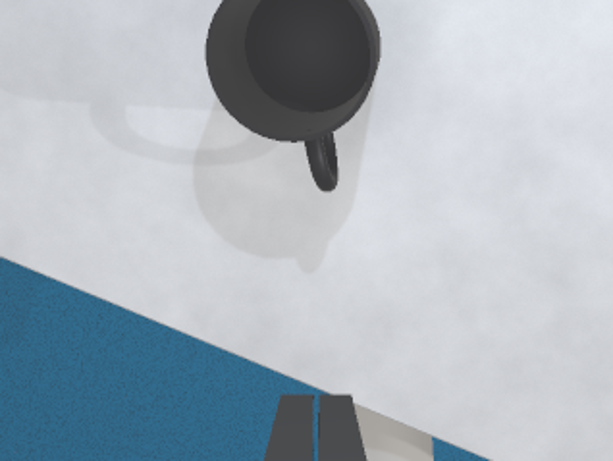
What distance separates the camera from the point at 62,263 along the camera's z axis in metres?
0.527

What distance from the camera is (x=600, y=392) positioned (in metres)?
0.509

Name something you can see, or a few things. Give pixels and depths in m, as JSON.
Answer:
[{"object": "mug", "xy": [293, 60], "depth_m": 0.465}]

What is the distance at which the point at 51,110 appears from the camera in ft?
1.629

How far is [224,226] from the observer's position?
1.659 feet

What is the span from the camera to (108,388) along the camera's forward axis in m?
1.499
